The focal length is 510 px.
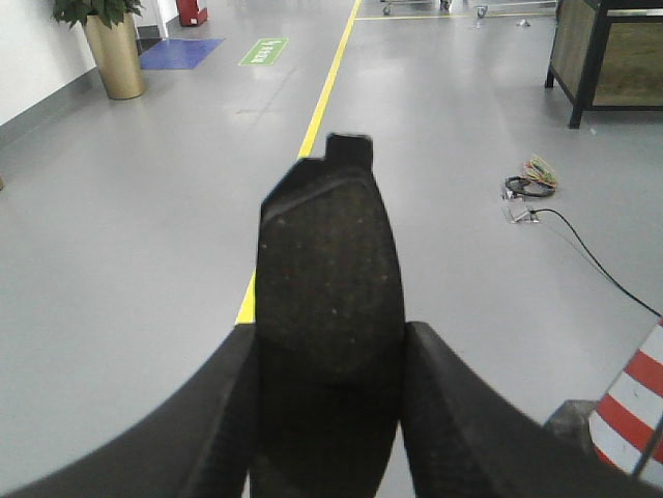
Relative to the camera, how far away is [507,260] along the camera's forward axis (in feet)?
5.922

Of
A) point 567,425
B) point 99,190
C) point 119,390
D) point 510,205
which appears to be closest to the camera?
point 567,425

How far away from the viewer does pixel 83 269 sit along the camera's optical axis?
1876mm

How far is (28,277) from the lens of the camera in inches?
72.98

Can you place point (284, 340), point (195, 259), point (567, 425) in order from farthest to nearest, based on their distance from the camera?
point (195, 259) > point (567, 425) > point (284, 340)

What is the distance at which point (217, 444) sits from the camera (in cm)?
7.7

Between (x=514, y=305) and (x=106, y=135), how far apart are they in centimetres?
239.2

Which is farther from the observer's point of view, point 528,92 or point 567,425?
point 528,92

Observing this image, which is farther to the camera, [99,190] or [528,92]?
[528,92]

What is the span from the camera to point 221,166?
2.500m

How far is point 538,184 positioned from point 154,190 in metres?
1.690

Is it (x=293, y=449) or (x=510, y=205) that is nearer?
(x=293, y=449)

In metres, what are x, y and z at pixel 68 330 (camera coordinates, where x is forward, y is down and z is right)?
(1.615, 0.305, -0.819)

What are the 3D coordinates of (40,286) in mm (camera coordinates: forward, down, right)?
(1805, 188, -1013)

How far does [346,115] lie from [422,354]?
2.955 m

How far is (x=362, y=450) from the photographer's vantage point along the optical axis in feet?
0.386

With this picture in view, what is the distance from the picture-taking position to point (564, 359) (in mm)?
1435

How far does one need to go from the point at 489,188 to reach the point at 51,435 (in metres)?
1.812

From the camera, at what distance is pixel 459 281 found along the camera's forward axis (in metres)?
1.725

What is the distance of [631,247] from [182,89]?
284.3cm

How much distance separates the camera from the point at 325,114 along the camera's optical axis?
3.004m

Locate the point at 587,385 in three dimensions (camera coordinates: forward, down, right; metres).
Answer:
(1.364, 0.403, 0.681)

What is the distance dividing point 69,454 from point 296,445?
139.1 cm
